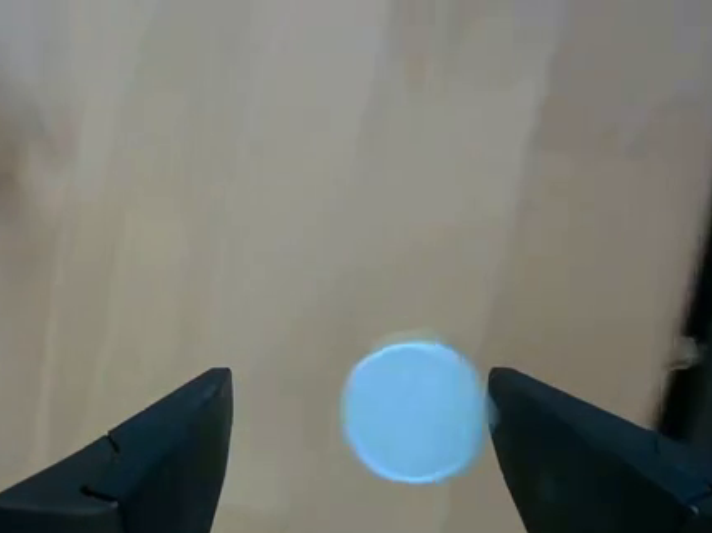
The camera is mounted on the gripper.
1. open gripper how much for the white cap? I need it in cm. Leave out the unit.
2.7
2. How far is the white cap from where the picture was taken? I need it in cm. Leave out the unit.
10.0
